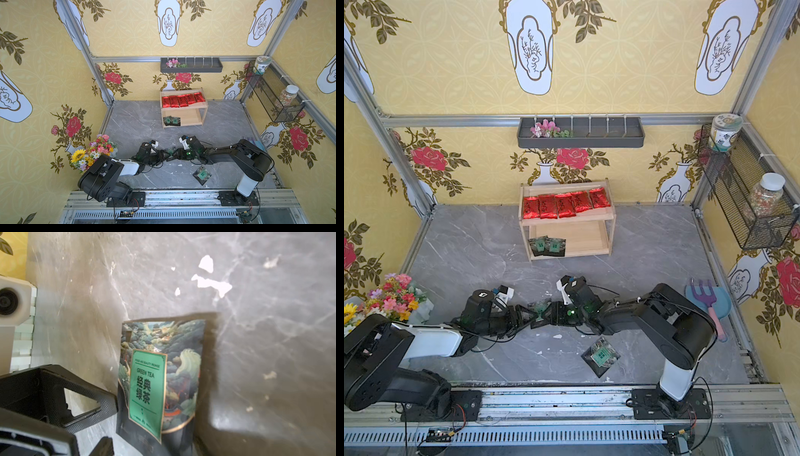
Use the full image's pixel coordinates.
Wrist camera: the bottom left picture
Where is the packet located at column 158, row 384 left-right relative to the gripper fingers, and how far? I need it in centimeters. Answer: Right 0.6 cm.
Along the line the hand is pointing, how far ahead of the fingertips does the packet located at column 158, row 384 lie? I need it in centimeters. Answer: 2.7 cm.
Vertical offset of the packet located at column 158, row 384 w.r.t. gripper axis, tool frame. I need it in centimeters. Answer: Up 1.9 cm.
